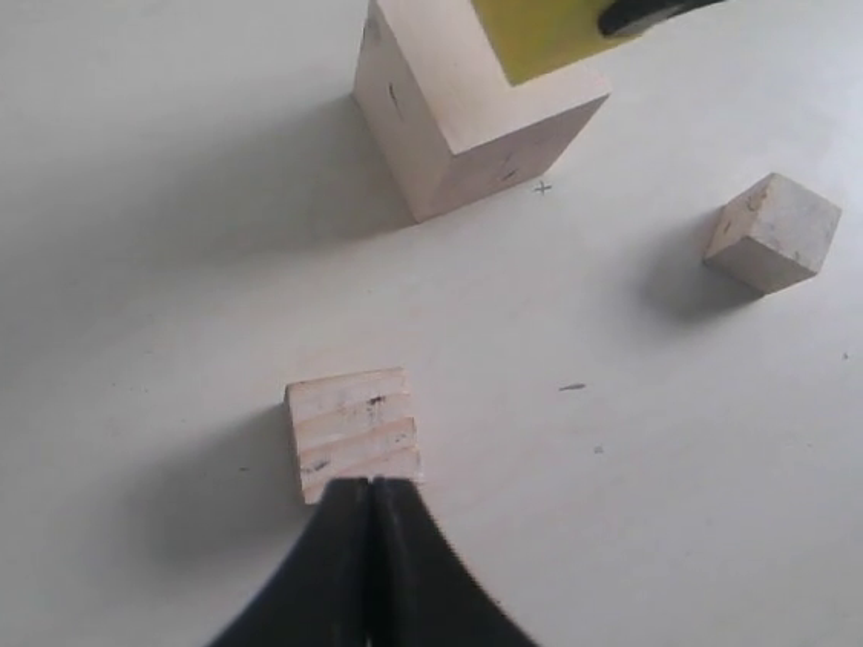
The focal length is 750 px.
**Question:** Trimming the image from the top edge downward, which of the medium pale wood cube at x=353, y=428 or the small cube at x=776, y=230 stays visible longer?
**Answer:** The medium pale wood cube

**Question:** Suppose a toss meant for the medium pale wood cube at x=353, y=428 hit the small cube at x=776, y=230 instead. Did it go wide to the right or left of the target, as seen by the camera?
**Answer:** Right

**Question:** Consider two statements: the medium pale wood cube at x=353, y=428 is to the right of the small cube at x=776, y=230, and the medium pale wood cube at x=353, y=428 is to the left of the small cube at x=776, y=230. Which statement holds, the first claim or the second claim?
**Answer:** The second claim

